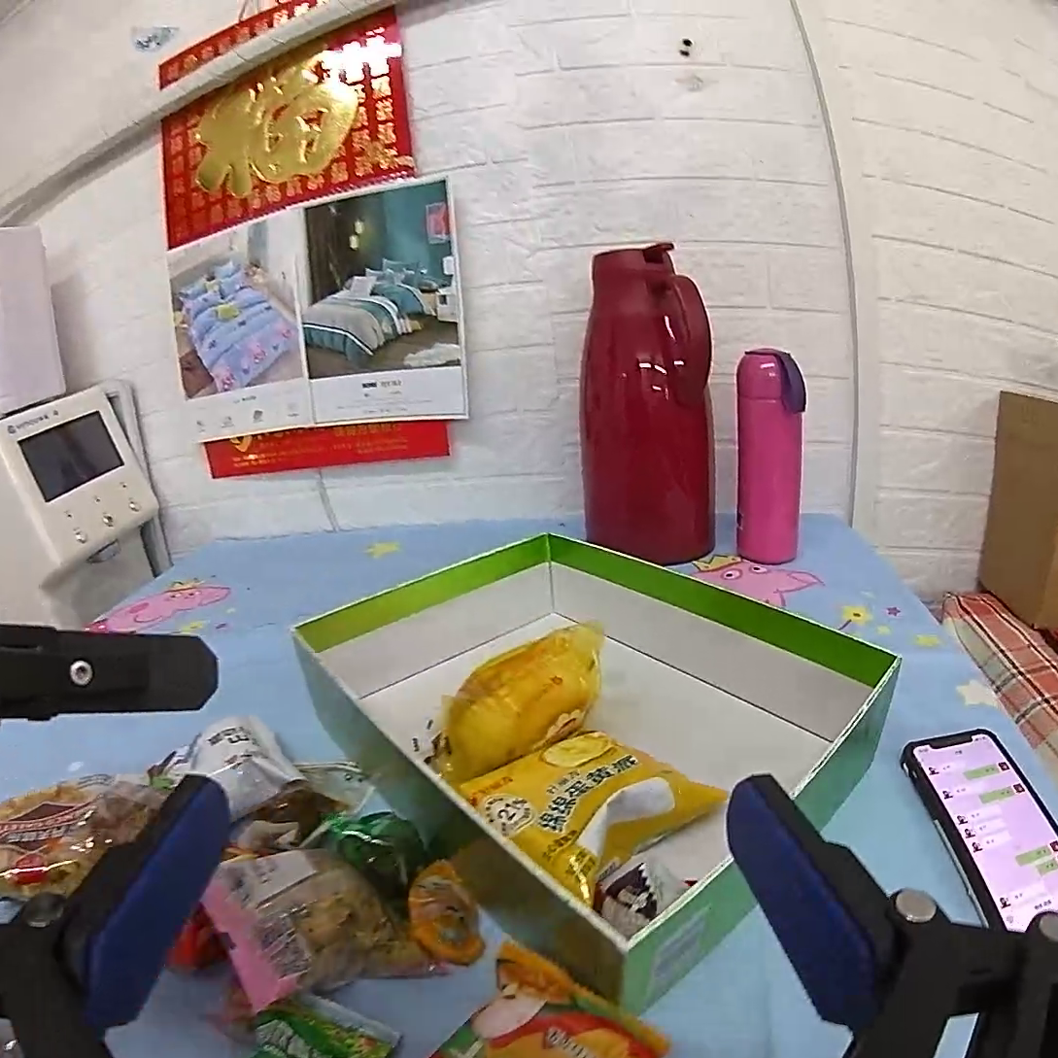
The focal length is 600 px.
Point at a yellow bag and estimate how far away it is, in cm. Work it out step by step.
Location: (526, 699)
Edges: (436, 739), (598, 666)
Span in the image = sqrt((598 - 436)^2 + (739 - 666)^2) = 178 px
True span: about 8.8 cm
Depth = focal length * true span / span in the image = 600 * 8.8 / 178 = 29.7 cm
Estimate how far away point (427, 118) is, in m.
0.497
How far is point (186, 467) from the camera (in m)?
0.771
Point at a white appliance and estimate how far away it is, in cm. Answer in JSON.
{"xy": [34, 515], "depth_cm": 58.7}
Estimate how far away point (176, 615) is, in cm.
58.1
